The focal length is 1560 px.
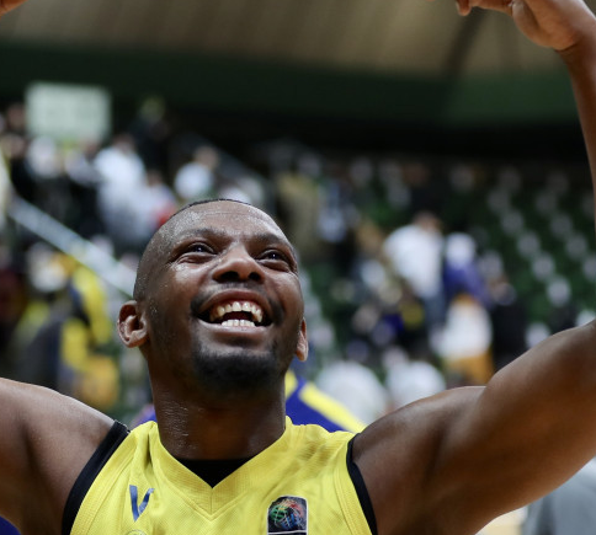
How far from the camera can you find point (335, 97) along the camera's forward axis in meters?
23.3

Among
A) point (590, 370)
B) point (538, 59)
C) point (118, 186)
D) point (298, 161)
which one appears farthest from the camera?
point (538, 59)

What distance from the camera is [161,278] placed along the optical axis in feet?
7.80

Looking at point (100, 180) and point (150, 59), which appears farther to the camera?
point (150, 59)

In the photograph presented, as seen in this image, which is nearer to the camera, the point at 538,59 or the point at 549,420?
the point at 549,420

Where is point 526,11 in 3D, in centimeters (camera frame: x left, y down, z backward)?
(-32, -36, -216)

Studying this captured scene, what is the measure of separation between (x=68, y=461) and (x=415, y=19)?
21.8m

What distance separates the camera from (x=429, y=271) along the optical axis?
16951mm

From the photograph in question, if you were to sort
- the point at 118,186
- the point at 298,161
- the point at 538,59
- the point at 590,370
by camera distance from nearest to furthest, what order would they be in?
the point at 590,370 < the point at 118,186 < the point at 298,161 < the point at 538,59

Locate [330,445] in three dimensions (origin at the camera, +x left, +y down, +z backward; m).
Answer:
(-0.05, 0.27, -2.36)

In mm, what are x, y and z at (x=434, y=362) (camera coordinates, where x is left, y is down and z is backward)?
(-1369, 954, -15728)

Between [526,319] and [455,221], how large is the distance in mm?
4810

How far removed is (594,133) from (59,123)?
18483 mm

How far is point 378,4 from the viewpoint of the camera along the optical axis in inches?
920

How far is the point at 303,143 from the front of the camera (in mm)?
23153

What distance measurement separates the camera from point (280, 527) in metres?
2.21

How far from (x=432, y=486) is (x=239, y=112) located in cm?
2057

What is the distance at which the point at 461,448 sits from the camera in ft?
7.24

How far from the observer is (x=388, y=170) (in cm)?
2109

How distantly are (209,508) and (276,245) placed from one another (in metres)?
0.42

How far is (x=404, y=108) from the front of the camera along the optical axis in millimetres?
23719

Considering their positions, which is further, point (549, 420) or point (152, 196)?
point (152, 196)

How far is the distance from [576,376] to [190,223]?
2.16ft
